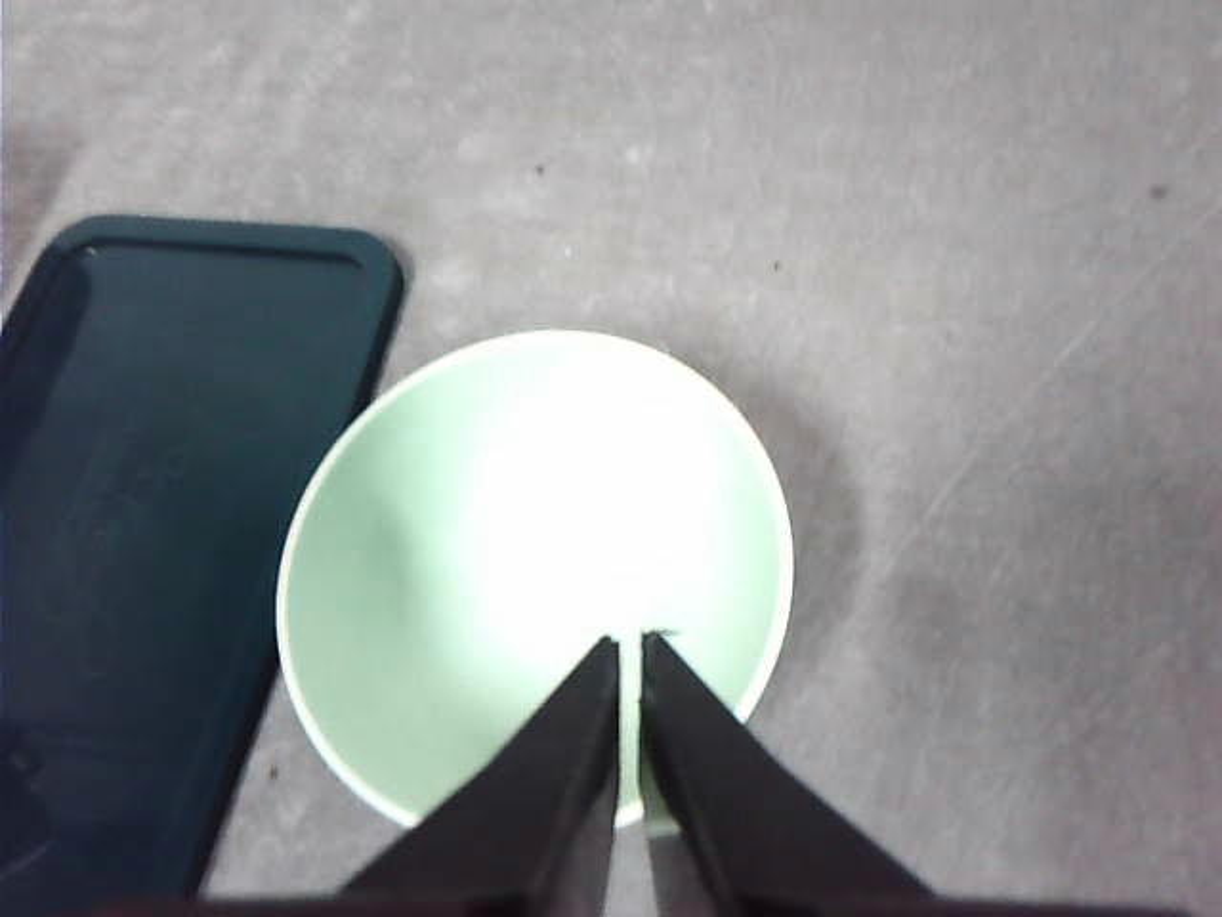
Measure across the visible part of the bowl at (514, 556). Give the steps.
Actual size ~ 13.7 cm
Edge pixels: (281, 578), (793, 578)
Size in pixels = 793 - 281 = 512 px
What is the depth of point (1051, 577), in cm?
25.6
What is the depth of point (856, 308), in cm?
30.3
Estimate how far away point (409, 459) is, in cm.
26.8
